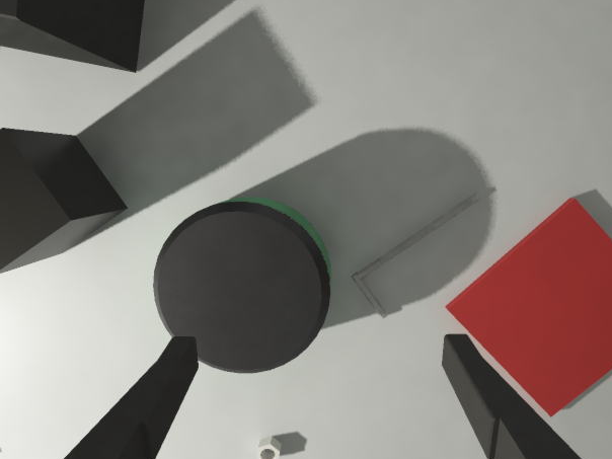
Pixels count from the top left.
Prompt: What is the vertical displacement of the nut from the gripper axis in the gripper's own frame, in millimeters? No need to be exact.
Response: 111 down

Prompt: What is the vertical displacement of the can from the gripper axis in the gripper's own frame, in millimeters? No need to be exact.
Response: 7 up

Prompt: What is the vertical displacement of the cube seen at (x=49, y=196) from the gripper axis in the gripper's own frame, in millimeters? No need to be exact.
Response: 50 up

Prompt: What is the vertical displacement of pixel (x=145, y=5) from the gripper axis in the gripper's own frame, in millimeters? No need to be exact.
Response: 136 up

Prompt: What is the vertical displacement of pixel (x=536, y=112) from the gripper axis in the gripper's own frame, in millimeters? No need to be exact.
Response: 84 up

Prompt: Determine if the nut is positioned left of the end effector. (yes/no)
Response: Yes.

